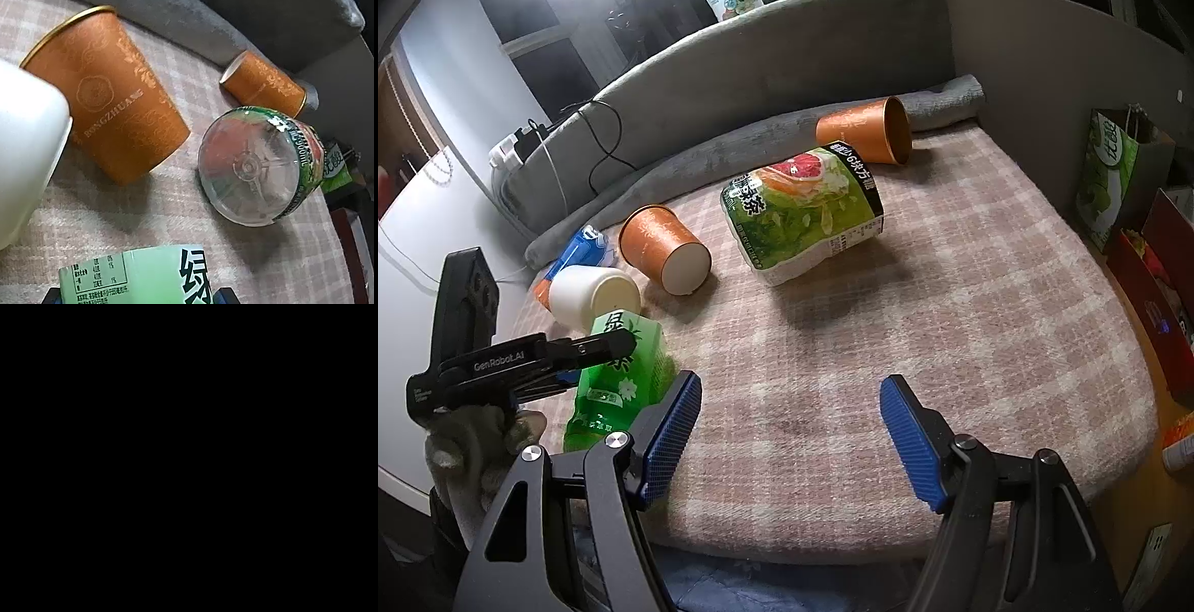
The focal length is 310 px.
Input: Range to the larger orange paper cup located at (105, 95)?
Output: 5.5 inches
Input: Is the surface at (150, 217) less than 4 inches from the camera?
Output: nope
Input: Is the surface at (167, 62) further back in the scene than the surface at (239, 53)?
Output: nope
